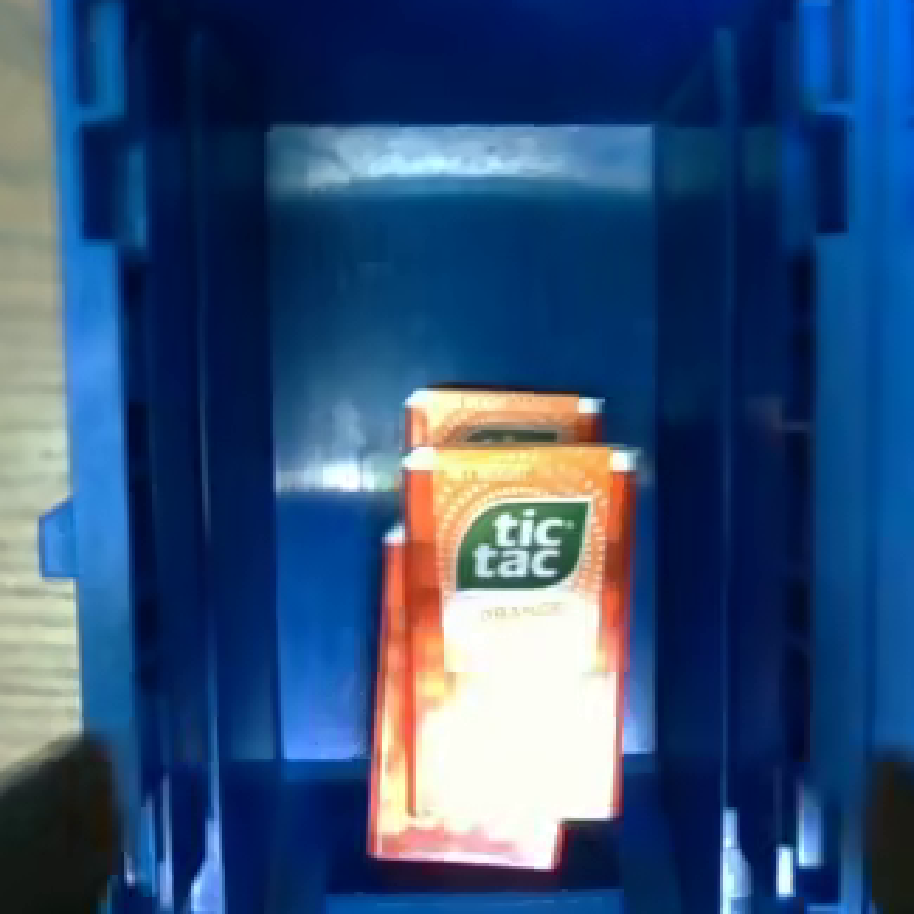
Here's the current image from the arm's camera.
1. Give me the width of one of the boxes, please. In mm, please. Answer in a sentence.
Width-wise, one of the boxes comes in at 37 mm.
2. How big is one of the boxes along its longest side? In mm, please. Answer in a sentence.
At full length, the boxes measure close to 64 mm.
3. Please tell me the depth of the boxes as seen from the camera. In mm, please. Answer in a sentence.
Along the camera's viewing axis, the boxes are 159 mm out.
